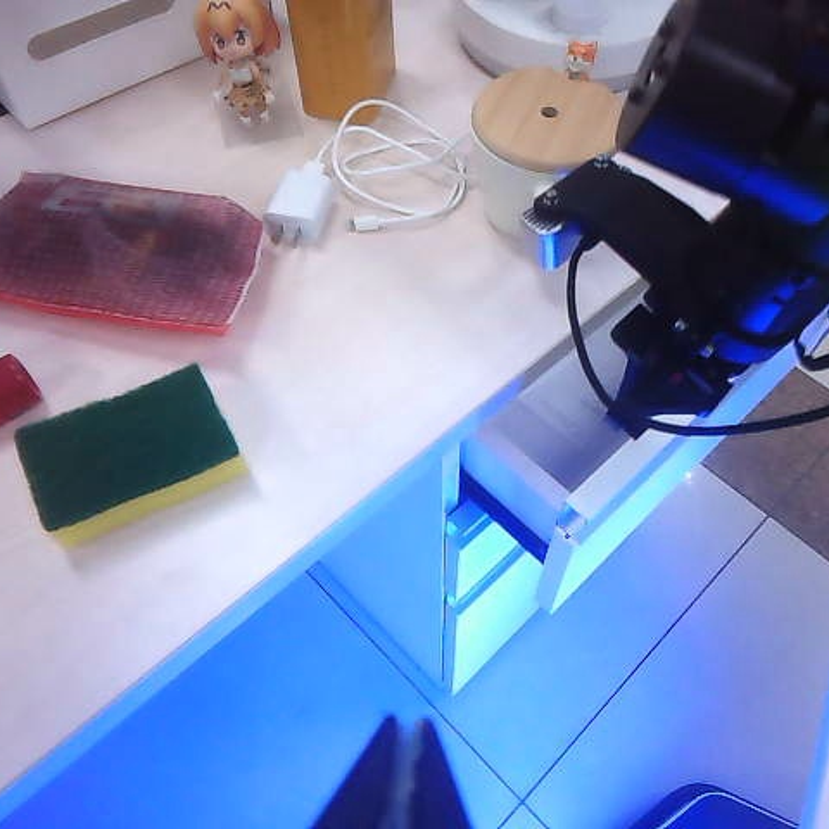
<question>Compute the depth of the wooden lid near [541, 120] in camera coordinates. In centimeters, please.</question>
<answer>52.0 cm</answer>
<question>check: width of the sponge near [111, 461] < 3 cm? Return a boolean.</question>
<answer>False</answer>
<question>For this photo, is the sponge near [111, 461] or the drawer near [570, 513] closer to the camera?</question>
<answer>The sponge</answer>
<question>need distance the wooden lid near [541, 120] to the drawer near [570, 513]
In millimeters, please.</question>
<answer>260 mm</answer>
